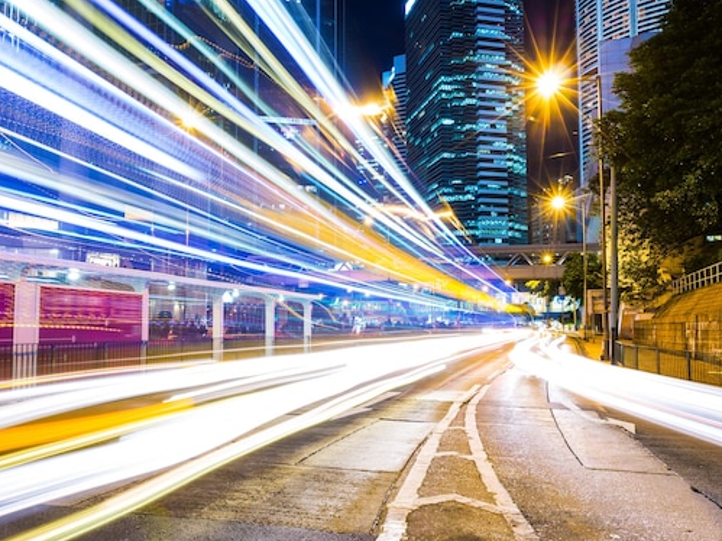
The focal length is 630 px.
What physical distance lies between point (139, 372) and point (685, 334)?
2465cm

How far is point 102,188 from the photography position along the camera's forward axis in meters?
57.7

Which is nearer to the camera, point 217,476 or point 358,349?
point 217,476

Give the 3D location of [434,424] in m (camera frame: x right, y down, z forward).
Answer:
(1.32, 2.77, 11.16)

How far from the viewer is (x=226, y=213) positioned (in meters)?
79.2

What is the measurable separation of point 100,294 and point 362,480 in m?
16.8

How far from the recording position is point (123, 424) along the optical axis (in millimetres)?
10559

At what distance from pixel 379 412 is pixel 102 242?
26.6 metres

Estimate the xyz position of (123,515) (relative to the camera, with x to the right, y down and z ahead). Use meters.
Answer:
(-2.15, 2.22, 5.64)

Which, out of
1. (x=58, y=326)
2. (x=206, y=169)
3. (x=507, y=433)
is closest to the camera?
(x=507, y=433)

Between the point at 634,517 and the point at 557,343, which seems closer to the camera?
the point at 634,517

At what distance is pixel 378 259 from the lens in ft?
249

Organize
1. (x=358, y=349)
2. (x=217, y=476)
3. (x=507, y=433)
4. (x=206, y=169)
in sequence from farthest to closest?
(x=206, y=169), (x=358, y=349), (x=507, y=433), (x=217, y=476)

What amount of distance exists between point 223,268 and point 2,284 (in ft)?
131

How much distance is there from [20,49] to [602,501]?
199 feet

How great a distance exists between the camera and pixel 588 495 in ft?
21.3

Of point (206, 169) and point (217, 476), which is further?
point (206, 169)

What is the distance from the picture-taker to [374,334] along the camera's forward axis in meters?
54.0

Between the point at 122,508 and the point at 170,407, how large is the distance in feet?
23.7

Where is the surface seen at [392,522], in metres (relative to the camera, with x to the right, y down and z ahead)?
(0.28, 2.21, 5.43)

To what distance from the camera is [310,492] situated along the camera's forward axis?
6473 millimetres

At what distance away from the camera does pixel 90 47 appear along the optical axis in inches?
2059

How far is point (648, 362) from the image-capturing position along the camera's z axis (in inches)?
894
